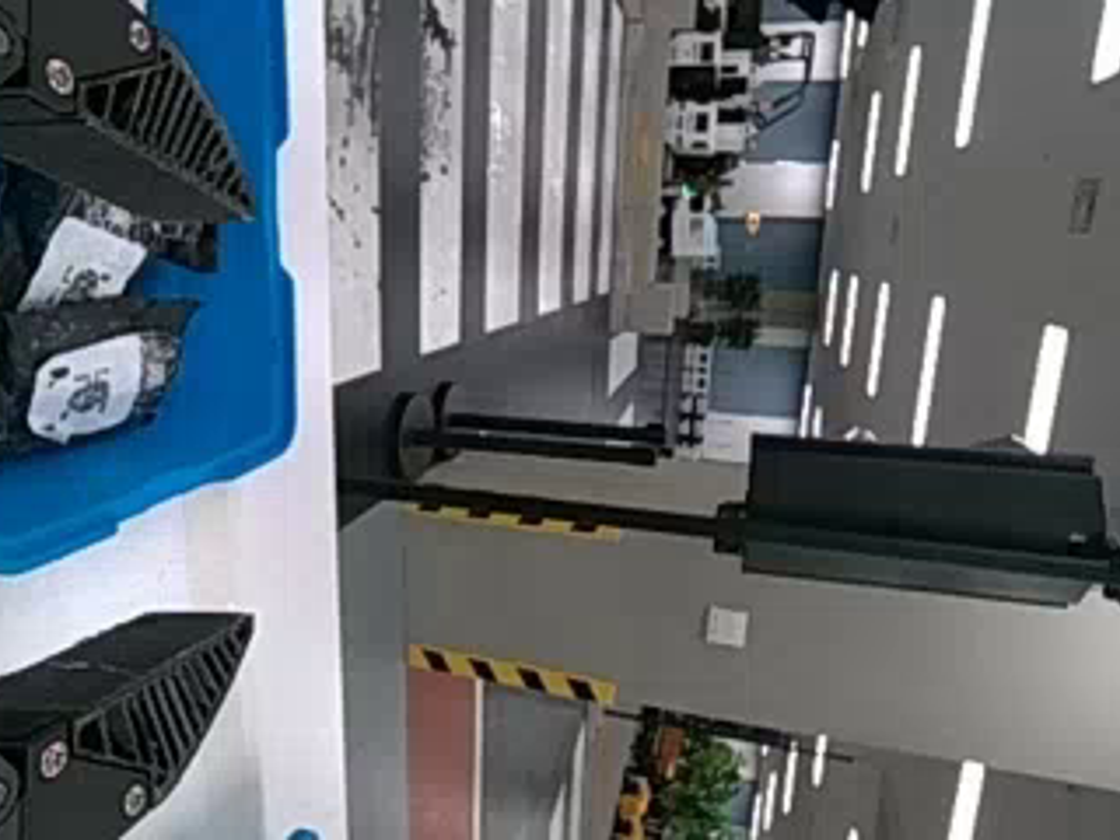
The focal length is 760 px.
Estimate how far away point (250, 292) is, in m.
0.486
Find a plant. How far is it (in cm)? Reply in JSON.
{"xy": [698, 796], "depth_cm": 1014.1}
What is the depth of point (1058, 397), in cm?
374.8
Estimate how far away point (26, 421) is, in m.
0.358
